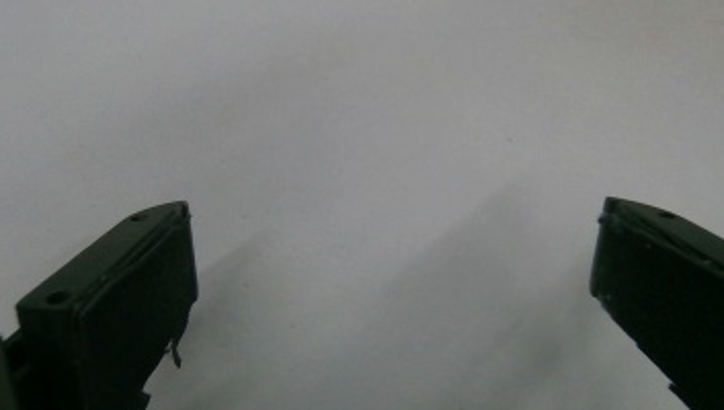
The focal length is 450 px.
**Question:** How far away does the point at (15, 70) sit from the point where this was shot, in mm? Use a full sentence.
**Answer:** From the viewpoint of this photo, the point at (15, 70) is 135 mm away.

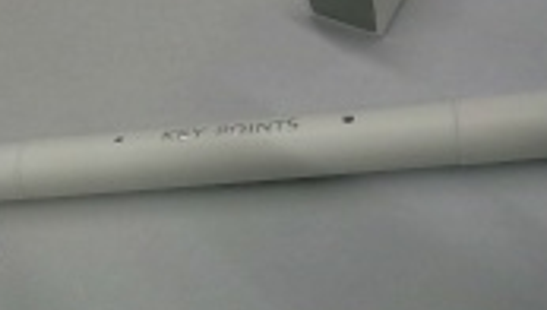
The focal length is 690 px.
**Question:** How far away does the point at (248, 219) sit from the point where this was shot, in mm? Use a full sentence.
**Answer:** From the viewpoint of this photo, the point at (248, 219) is 142 mm away.

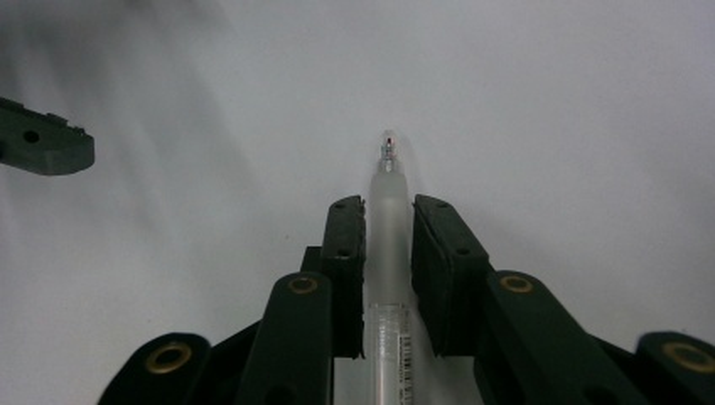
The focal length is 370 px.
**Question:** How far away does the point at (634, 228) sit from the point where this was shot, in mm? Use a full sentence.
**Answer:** From the viewpoint of this photo, the point at (634, 228) is 105 mm away.

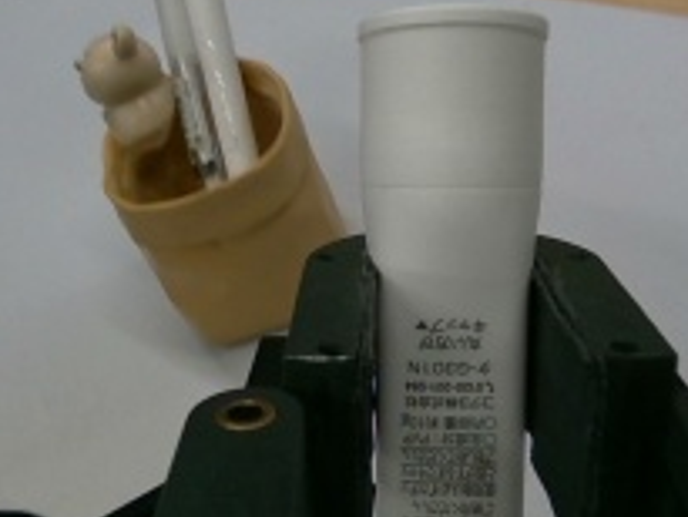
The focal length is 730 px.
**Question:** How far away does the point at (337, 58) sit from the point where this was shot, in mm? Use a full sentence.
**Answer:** From the viewpoint of this photo, the point at (337, 58) is 392 mm away.

